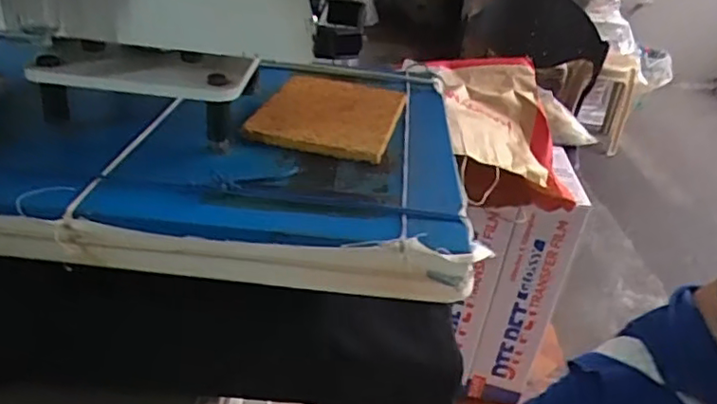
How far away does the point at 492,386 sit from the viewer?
169.1 cm

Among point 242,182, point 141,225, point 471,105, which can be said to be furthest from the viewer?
point 471,105

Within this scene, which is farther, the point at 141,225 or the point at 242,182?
the point at 242,182

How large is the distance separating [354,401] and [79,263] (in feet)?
0.89

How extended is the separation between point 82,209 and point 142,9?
18.6cm

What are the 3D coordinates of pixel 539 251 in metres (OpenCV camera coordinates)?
(0.422, 0.116, 1.433)

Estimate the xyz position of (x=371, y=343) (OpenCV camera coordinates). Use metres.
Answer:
(0.012, 0.129, 0.558)

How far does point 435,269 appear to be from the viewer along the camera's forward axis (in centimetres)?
47.4

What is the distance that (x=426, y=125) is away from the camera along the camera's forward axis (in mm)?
677

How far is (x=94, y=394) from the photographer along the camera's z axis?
0.57 metres

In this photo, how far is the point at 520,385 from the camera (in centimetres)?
172.9

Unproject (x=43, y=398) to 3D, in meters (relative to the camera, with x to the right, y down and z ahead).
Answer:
(-0.287, 0.179, 0.559)

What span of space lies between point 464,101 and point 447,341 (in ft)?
2.69

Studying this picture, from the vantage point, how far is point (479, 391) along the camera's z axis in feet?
5.54

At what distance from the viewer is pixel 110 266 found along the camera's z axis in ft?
1.62

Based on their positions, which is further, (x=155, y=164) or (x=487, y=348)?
(x=487, y=348)

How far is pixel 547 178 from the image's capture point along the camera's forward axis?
124.9 centimetres

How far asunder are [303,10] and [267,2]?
0.03 metres

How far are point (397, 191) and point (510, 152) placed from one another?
0.79 meters

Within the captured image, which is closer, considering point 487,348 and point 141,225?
point 141,225

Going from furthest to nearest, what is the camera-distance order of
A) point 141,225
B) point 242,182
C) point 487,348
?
point 487,348
point 242,182
point 141,225

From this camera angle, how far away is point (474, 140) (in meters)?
1.23

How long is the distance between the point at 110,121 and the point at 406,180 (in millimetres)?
275
